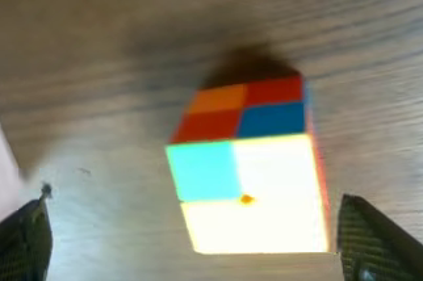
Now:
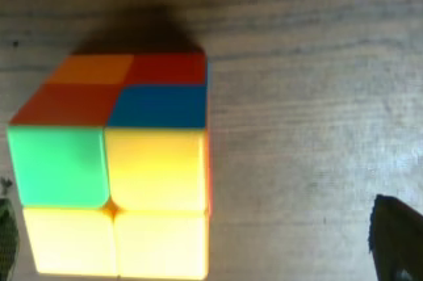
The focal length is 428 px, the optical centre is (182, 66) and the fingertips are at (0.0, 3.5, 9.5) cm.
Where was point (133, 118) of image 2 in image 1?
[252, 131]
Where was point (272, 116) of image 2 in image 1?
[369, 119]
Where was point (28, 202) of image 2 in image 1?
[186, 199]
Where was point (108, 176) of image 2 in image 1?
[239, 175]
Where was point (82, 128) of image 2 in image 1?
[216, 142]
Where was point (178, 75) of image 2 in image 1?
[281, 95]
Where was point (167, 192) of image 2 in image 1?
[284, 183]
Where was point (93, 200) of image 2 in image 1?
[231, 194]
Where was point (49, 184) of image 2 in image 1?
[199, 185]
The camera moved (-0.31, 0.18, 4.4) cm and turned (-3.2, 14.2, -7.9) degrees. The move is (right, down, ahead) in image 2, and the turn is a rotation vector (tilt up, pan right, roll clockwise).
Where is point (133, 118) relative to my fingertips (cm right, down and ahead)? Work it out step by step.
In image 1: (252, 131)
Lens distortion: small
Without the rotation = (252, 131) rotated by (3.2, -14.2, 7.9) degrees = (138, 108)
Parallax in y = 108 − 118 = -10 px
Pixels from centre = 108 − 66 = 42 px
Depth = (focal length × move down − pixels from centre × move ahead) / parallax = (428 × 0.18 − 42 × 4.4) / (-10) = (77.04 − 184.8) / (-10) = -107.76 / (-10) = 10.8 cm
Right of the camera = (x − centre x) × depth / focal length = (133 − 182) × 10.8 / 428 = -1.2 cm
Down from the camera = (y − centre y) × depth / focal length = (118 − 66) × 10.8 / 428 = 1.3 cm
From the fingertips = (right, down, depth) − fingertips = (-1.2, 1.3, 10.8) − (0.0, 3.5, 9.5) = (-1.2, -2.2, 1.3) cm
Would closing now pinch that exact spot? no
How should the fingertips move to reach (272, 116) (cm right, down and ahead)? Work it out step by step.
In image 1: (369, 119)
Lens distortion: small
Without the rotation = (369, 119) rotated by (3.2, -14.2, 7.9) degrees = (246, 108)
Parallax in x = 246 − 272 = -26 px
Pixels from centre = 246 − 182 = 64 px
Depth = (focal length × move right − pixels from centre × move ahead) / parallax = (428 × (-0.31) − 64 × 4.4) / (-26) = (-132.68 − 281.6) / (-26) = -414.28 / (-26) = 15.9 cm
Right of the camera = (x − centre x) × depth / focal length = (272 − 182) × 15.9 / 428 = 3.3 cm
Down from the camera = (y − centre y) × depth / focal length = (116 − 66) × 15.9 / 428 = 1.9 cm
From the fingertips = (right, down, depth) − fingertips = (3.3, 1.9, 15.9) − (0.0, 3.5, 9.5) = (3.3, -1.6, 6.4) cm
Would closing now pinch that exact spot? no
